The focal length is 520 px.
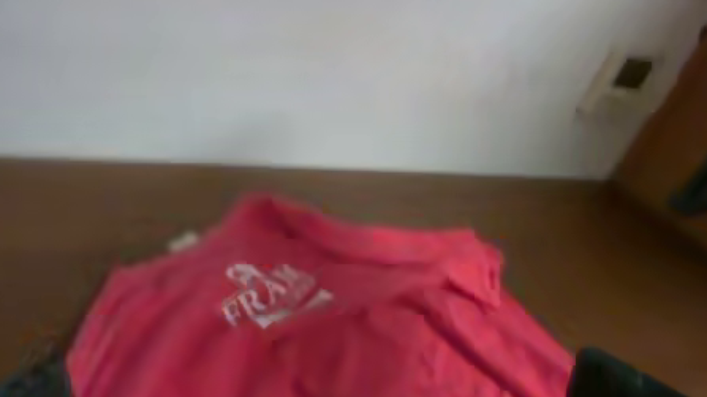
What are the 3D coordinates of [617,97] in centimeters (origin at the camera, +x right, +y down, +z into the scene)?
(45.9, -17.7, 91.6)

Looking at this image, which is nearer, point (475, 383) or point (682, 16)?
point (475, 383)

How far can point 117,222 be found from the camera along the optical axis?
495 mm

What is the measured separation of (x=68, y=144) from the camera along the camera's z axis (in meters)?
0.549

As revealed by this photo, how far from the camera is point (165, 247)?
48.7 cm

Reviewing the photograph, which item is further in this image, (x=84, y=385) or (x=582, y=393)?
(x=84, y=385)

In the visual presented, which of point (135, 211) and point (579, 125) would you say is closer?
point (135, 211)

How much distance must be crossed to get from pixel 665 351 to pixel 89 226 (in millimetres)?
647

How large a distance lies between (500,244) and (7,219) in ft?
1.884

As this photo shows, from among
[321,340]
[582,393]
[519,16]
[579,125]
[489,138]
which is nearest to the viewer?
[582,393]

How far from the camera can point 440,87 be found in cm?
73.2

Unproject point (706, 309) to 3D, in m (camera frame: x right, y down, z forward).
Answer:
(0.488, 0.153, 0.736)

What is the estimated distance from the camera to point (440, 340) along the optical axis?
0.503 m

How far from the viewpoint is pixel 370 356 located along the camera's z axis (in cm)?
45.3

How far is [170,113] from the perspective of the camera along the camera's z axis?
57.8 cm

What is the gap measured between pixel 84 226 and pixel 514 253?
52.1 cm

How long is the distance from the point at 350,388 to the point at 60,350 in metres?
0.222

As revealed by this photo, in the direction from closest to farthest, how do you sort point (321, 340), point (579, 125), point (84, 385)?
point (84, 385)
point (321, 340)
point (579, 125)

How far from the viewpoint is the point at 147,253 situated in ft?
1.552

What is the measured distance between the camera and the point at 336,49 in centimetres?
62.3

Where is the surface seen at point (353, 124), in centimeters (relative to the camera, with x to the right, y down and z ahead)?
(-0.1, -10.2, 70.5)

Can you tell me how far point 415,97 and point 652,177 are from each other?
571 millimetres

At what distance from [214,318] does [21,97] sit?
1.015ft
